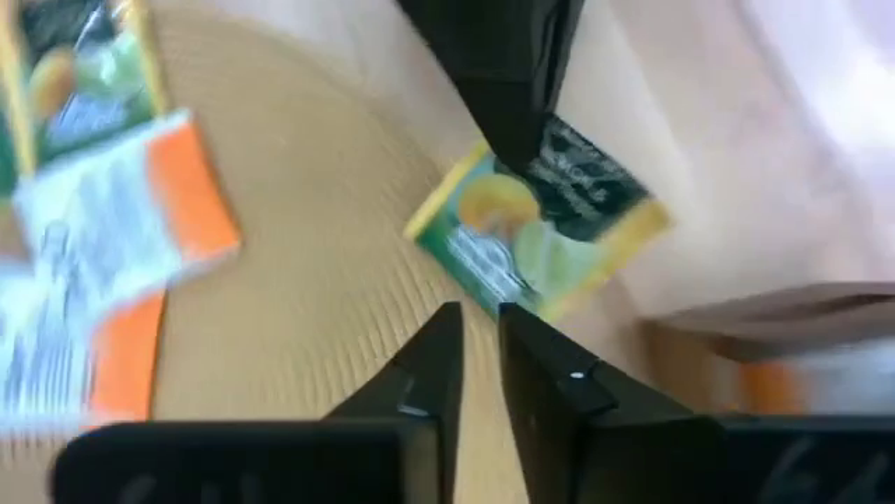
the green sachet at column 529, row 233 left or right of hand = right
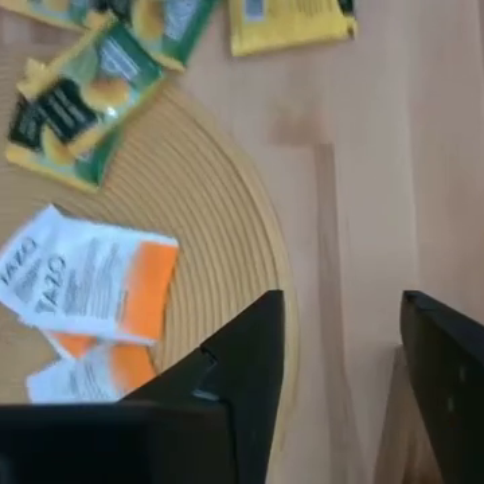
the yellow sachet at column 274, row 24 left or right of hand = left
